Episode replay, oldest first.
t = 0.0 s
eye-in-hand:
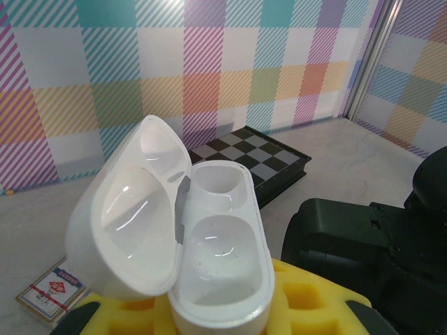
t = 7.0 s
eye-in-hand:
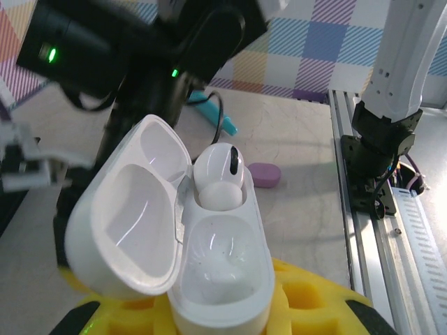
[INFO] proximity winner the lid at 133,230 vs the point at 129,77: The lid at 133,230.
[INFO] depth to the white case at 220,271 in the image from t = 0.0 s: 59 millimetres.
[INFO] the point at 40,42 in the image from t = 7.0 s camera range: 168 millimetres.
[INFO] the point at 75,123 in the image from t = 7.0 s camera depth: 585 millimetres.
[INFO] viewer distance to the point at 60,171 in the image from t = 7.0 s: 238 millimetres.
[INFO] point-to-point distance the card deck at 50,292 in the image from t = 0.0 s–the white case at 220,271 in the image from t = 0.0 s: 349 millimetres.
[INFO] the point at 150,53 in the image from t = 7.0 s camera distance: 198 millimetres.
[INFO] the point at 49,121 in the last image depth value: 589 millimetres.
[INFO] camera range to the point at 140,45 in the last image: 192 millimetres.
